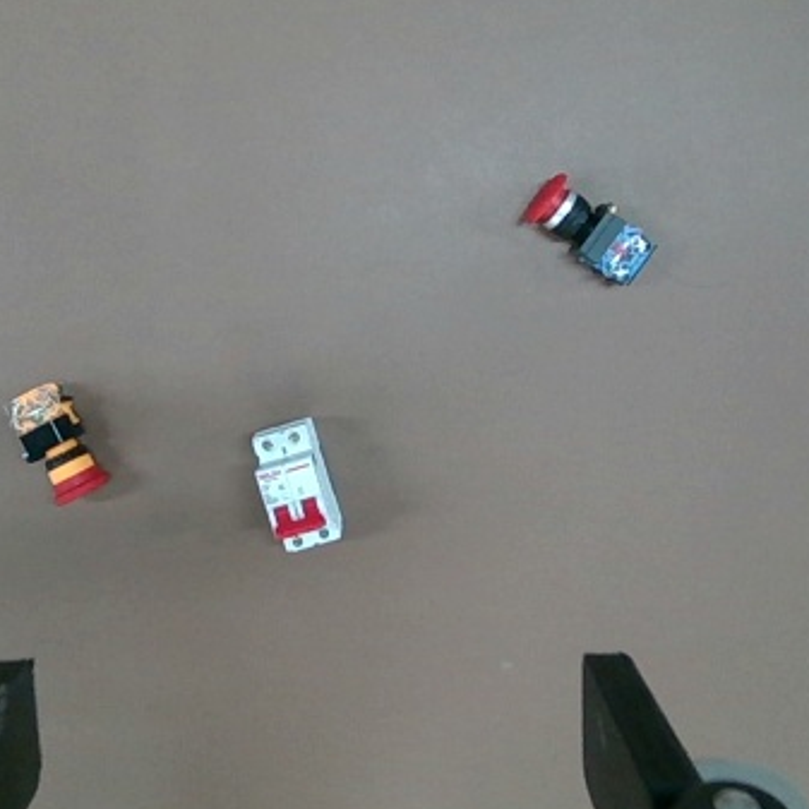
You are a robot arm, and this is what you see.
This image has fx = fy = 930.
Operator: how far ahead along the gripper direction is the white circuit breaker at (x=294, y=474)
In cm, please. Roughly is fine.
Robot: Roughly 39 centimetres ahead of the tips.
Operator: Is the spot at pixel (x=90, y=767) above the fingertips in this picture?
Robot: No.
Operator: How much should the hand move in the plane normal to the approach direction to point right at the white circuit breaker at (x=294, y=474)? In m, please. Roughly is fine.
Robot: Go 0.03 metres left and 0.07 metres down.
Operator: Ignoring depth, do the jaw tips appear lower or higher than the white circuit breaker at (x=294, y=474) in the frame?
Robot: The jaw tips are lower in the frame.
